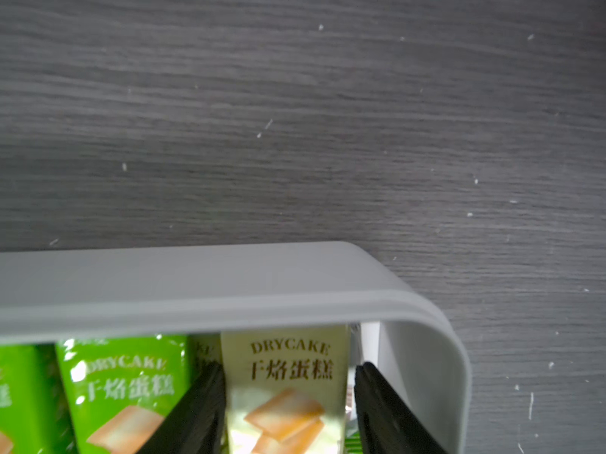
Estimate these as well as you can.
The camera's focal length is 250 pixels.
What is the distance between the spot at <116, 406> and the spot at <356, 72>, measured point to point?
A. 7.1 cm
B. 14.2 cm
B
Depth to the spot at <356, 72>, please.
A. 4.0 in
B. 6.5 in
A
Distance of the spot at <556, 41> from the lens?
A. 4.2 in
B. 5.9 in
A
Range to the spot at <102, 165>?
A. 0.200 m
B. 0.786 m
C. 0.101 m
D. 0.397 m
C
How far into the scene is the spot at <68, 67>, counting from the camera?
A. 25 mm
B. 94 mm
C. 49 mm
B
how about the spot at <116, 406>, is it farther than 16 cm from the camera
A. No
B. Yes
A
